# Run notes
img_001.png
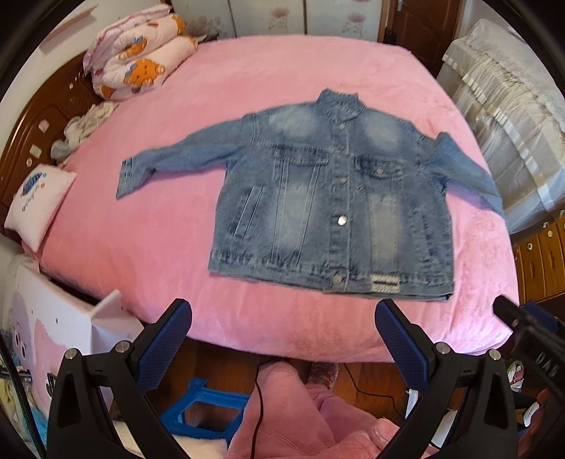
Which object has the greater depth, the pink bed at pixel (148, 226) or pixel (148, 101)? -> pixel (148, 101)
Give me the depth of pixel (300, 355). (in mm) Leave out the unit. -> 359
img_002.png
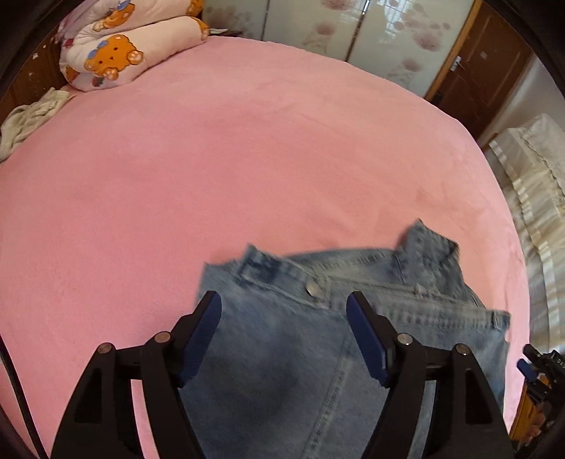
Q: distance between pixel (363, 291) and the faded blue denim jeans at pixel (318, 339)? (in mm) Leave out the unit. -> 84
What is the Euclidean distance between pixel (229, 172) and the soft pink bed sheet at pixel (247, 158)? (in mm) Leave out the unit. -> 43
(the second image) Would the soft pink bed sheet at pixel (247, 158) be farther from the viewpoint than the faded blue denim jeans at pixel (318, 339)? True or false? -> True.
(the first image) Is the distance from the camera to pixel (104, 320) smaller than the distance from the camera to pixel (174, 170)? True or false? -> True.
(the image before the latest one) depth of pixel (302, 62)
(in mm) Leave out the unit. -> 742
